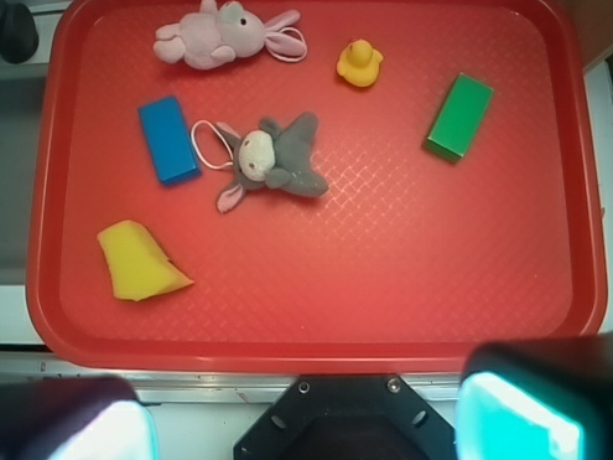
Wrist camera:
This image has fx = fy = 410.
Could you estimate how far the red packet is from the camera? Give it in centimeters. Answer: no red packet in this image
